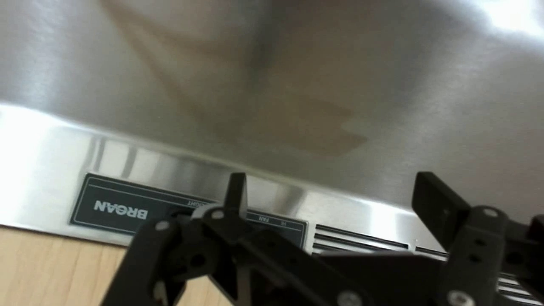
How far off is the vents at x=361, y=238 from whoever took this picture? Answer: 0.233 meters
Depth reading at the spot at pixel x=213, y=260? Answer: 0.117 meters
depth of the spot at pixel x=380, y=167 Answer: 0.197 meters
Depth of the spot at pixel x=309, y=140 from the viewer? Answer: 0.179 meters
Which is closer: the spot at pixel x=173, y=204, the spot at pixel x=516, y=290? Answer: the spot at pixel x=173, y=204
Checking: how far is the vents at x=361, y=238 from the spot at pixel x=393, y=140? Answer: 0.094 meters
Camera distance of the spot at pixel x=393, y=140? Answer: 0.171 meters
